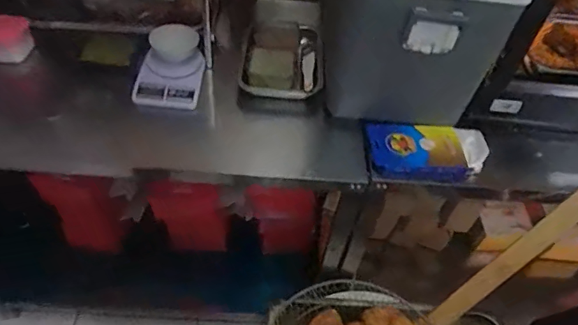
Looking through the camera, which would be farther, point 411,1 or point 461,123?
point 461,123

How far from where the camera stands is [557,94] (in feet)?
3.193

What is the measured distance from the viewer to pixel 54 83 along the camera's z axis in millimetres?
1166

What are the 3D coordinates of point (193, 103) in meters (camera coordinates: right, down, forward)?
(-0.212, -0.132, 1.017)

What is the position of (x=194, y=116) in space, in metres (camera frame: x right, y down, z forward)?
(-0.217, -0.107, 1.048)

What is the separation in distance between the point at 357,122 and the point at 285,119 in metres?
0.169

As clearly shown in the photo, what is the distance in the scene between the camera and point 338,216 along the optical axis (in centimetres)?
115.1

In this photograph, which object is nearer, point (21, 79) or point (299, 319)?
point (299, 319)

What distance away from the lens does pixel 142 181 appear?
143.6 cm

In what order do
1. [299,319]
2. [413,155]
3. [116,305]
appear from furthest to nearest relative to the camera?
1. [116,305]
2. [299,319]
3. [413,155]

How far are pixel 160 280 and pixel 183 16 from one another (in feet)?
2.954

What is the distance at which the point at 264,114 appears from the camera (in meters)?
1.068

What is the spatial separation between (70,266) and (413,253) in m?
1.231

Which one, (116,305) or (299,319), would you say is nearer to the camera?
(299,319)

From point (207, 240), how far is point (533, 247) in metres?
0.986

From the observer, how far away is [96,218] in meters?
1.530

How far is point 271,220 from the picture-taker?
147.7 centimetres

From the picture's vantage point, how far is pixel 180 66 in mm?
1062

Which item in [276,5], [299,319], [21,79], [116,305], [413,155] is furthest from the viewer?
[116,305]

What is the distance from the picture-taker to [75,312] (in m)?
1.573

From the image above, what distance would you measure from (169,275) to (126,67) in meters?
0.768

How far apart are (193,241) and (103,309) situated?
1.312ft

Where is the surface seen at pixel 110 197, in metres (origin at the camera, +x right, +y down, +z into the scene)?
(-0.585, 0.116, 1.496)
